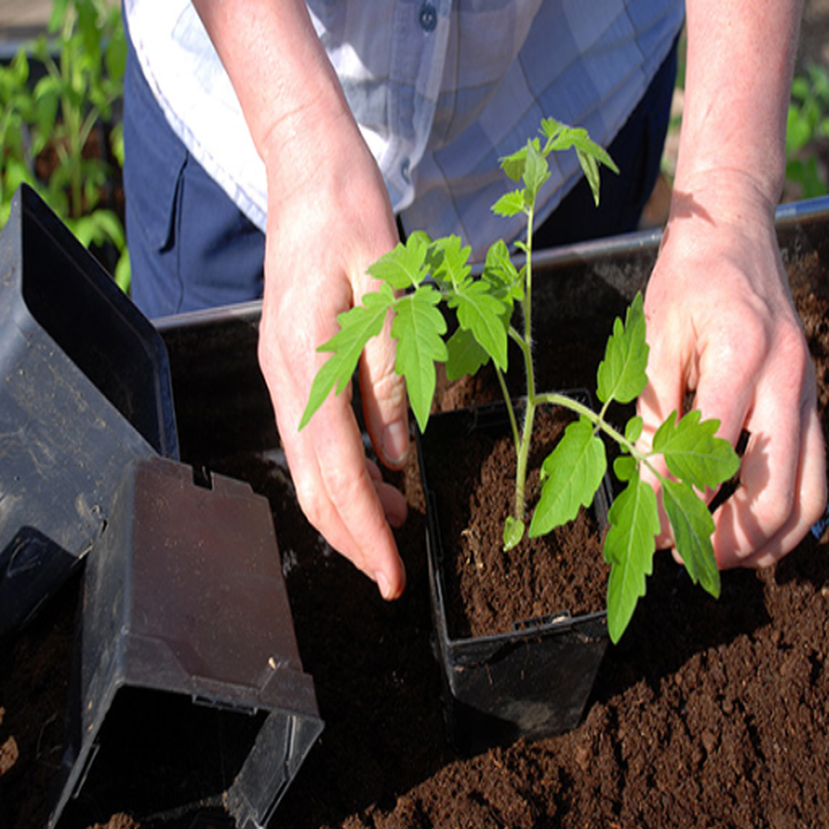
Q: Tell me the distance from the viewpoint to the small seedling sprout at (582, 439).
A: 46.4 centimeters
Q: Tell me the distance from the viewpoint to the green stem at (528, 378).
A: 49.7 centimeters
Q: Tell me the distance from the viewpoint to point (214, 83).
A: 62.4 centimeters
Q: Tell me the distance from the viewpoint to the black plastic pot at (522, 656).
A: 50.9 centimeters
